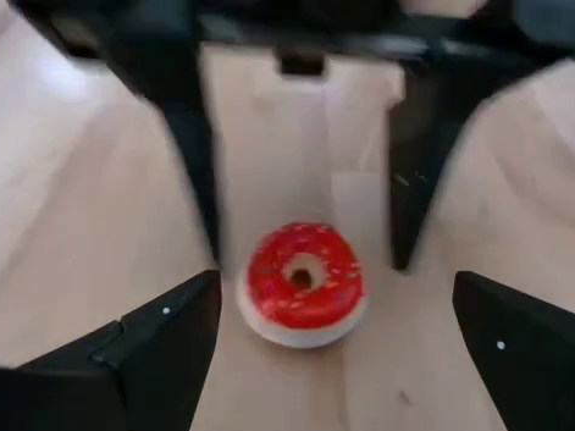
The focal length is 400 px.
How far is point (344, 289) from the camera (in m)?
0.124
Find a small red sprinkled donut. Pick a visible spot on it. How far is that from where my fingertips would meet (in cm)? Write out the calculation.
Where the fingertips would meet: pixel (341, 293), depth ≈ 11.0 cm
Small red sprinkled donut: pixel (299, 288), depth ≈ 12.5 cm
Forward = object depth - fingertip depth = 12.5 - 11.0 = 1.5 cm
Right of the fingertips ≈ -1.2 cm
Down from the fingertips ≈ 0.1 cm
Total distance = √(forward² + right² + down²) = √(1.5² + (-1.2)² + 0.1²) = 1.9 cm
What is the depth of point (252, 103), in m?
0.246
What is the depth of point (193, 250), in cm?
16.7
